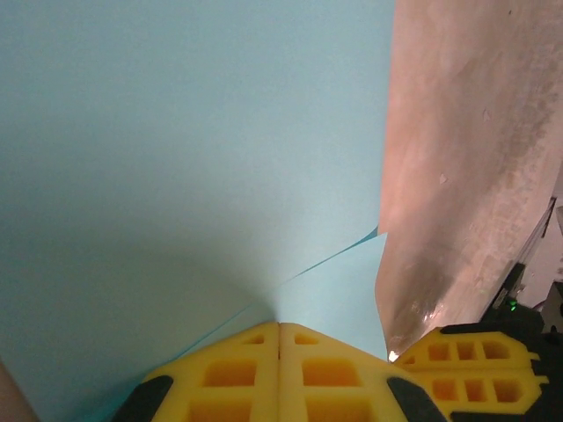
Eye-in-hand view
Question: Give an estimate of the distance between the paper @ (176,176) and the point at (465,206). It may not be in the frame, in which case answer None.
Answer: Straight line: 18.6 centimeters.

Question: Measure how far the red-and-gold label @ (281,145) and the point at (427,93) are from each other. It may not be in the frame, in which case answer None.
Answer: None

